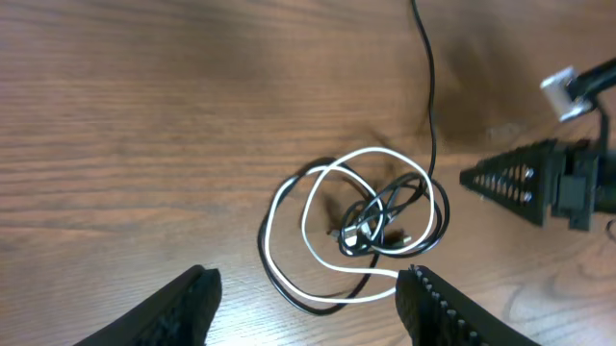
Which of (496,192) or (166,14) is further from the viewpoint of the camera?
(166,14)

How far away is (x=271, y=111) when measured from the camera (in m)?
0.337

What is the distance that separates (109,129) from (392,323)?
1.191 feet

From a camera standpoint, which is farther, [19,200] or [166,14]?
[166,14]

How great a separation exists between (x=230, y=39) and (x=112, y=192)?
7.53 inches

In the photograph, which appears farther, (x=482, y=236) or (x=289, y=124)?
(x=482, y=236)

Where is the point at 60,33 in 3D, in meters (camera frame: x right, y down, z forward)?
(-0.224, -0.126, 0.277)

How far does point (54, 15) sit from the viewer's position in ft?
0.908

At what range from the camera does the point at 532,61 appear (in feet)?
1.604

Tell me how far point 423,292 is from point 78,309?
302 mm

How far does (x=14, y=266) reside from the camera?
252mm

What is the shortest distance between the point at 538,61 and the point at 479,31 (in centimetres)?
12.5

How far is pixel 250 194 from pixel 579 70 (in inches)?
23.39

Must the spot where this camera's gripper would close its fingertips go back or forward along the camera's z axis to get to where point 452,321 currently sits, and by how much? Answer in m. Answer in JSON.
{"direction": "back", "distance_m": 0.025}

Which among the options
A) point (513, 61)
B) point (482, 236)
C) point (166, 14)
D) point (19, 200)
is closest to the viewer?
point (19, 200)

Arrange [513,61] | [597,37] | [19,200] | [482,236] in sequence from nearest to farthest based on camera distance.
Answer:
[19,200], [482,236], [513,61], [597,37]

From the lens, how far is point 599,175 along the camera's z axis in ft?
0.806

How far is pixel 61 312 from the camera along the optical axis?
260mm

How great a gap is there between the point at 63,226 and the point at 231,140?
16.3 centimetres

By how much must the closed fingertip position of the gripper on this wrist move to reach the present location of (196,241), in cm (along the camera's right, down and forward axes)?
(-10.8, 3.2, 20.6)

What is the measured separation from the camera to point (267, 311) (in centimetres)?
31.8

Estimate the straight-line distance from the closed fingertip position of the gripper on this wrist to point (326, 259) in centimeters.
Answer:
25.7

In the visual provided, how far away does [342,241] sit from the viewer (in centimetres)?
33.8

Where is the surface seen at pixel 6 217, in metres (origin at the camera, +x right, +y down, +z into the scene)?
(-0.248, 0.036, 0.253)

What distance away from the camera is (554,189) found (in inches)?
9.69

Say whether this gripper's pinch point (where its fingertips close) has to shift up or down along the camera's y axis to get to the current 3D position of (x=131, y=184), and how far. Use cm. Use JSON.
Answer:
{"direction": "up", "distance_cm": 2.4}

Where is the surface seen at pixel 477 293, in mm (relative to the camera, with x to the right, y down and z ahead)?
(222, 160, 412)
